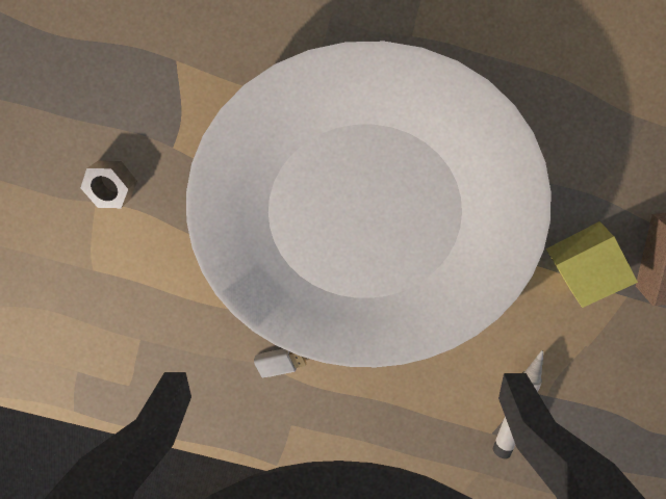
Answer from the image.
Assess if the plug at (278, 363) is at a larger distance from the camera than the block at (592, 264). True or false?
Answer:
true
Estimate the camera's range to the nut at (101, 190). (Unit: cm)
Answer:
29.2
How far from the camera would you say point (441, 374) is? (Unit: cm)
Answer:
36.1
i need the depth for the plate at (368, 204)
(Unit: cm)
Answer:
28.8
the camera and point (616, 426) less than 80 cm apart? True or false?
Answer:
true
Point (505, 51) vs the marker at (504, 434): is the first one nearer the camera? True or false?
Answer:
true
